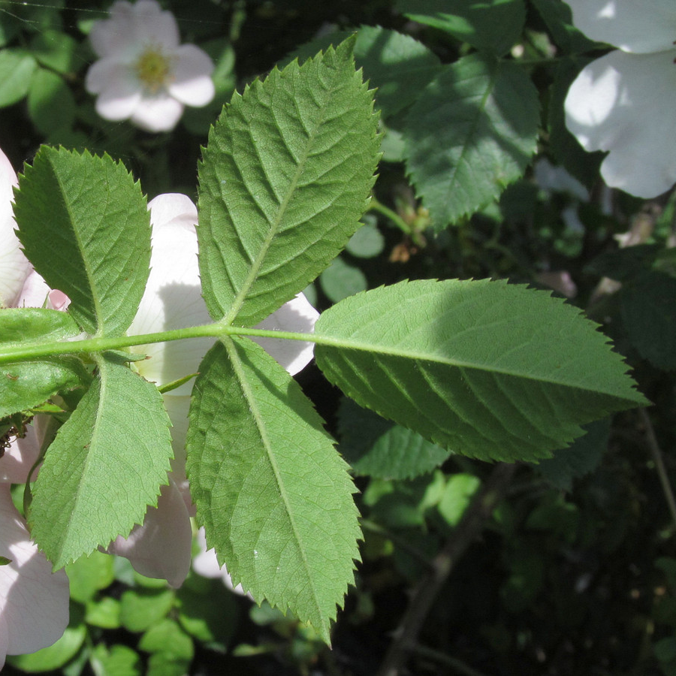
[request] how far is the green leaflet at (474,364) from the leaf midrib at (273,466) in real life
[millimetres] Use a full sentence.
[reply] Measured point to point, the leaf midrib at (273,466) and the green leaflet at (474,364) are 26 mm apart.
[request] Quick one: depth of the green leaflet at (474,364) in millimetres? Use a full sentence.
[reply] The camera sees the green leaflet at (474,364) at a depth of 124 mm.
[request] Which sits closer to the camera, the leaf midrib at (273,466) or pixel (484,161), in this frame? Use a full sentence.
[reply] In this photo, of the leaf midrib at (273,466) and pixel (484,161), the one closer to the camera is the leaf midrib at (273,466).
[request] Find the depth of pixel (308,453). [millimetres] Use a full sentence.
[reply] The estimated depth of pixel (308,453) from the camera is 127 mm.
